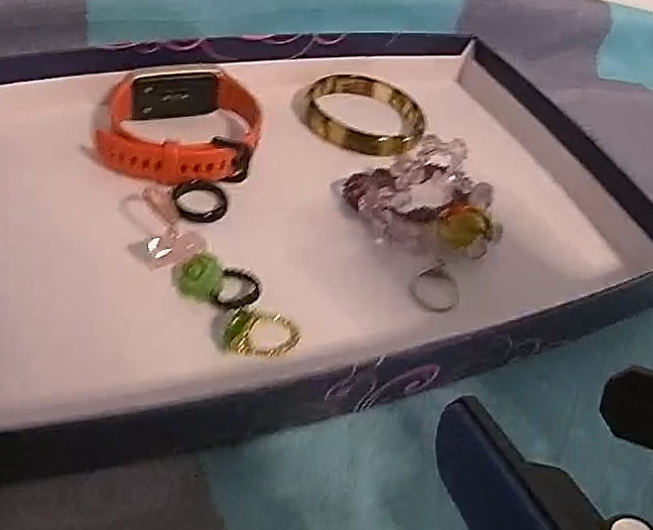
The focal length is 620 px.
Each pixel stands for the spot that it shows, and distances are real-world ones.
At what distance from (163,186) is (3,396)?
108 mm

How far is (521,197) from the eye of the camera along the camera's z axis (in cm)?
28.9

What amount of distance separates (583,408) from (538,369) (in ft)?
0.076

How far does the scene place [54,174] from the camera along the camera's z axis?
228 millimetres

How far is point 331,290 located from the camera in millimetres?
220

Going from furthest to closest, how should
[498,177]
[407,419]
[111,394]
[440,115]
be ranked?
[440,115] > [498,177] > [407,419] > [111,394]

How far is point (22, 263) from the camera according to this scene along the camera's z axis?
0.194 m

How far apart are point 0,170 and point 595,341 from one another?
25.0 centimetres

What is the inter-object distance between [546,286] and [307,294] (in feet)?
0.343

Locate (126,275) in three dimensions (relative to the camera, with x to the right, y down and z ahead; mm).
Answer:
(-67, 4, 202)

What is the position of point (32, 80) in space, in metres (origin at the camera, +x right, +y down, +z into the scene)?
(-0.129, -0.083, 0.245)

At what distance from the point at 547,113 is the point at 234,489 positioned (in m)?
0.248

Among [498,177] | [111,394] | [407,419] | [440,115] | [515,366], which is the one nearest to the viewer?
[111,394]

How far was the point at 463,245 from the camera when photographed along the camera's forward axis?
0.236 metres

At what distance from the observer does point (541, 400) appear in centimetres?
20.8

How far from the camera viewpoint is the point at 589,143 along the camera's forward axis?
0.288 m

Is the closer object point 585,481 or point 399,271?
point 585,481

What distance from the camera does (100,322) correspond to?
18.6 centimetres

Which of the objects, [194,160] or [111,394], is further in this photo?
[194,160]

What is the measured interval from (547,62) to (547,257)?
27.0 centimetres

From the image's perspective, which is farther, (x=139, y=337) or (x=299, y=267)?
(x=299, y=267)

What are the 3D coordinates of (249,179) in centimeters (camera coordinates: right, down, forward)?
(-3.1, -3.5, 25.2)

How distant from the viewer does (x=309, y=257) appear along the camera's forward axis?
22.9 centimetres
